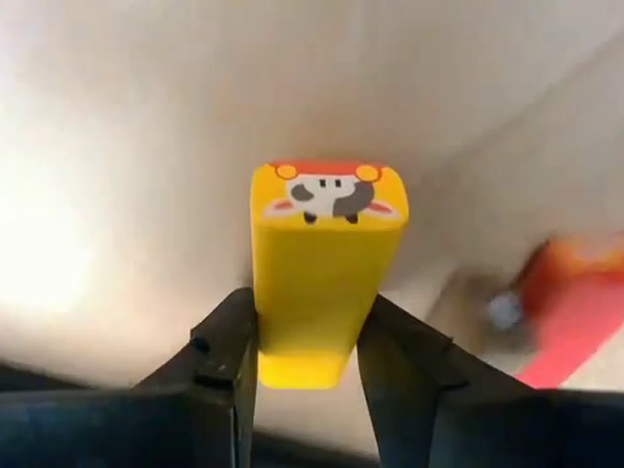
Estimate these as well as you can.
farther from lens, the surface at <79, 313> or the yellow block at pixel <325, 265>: surface at <79, 313>
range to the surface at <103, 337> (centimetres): 13
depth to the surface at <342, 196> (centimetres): 7
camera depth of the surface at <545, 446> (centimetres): 4
